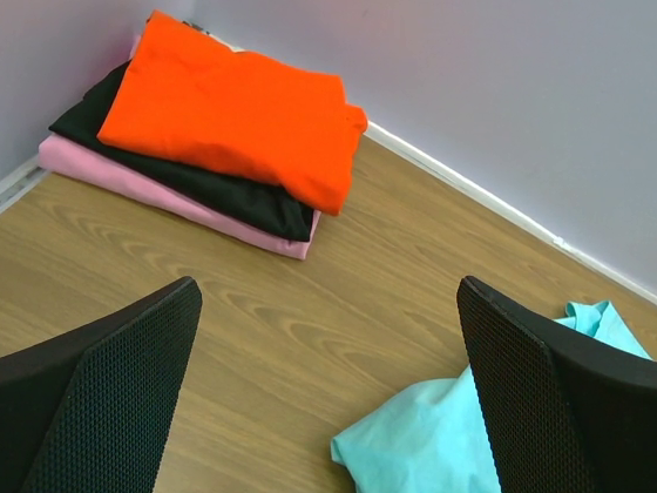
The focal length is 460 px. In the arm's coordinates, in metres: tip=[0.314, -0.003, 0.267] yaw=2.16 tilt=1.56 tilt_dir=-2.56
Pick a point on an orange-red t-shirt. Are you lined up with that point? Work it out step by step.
Orange-red t-shirt: at (231, 108)
Going straight down, the gripper lands at: (193, 461)
Error right in the image ≈ -0.037 m (measured in the arm's xy plane; from this camera angle, the point appears right of the landing spot)
Error up in the image ≈ 0.285 m
Image right, in the arm's axes = (cos(yaw), sin(yaw)) = (cos(2.16), sin(2.16)) = (-0.556, 0.831)
Image up, in the arm's axes = (-sin(yaw), cos(yaw)) = (-0.831, -0.556)
Move = error right * image right + error up * image up = -0.037 * (-0.556, 0.831) + 0.285 * (-0.831, -0.556) = (-0.216, -0.189) m
Target = tip + move = (0.314, -0.003) + (-0.216, -0.189) = (0.098, -0.192) m
Distance to move = sqrt((-0.216)^2 + (-0.189)^2) = 0.287 m
Lined up (within 0.02 m)? 0.287 >= 0.02, so no
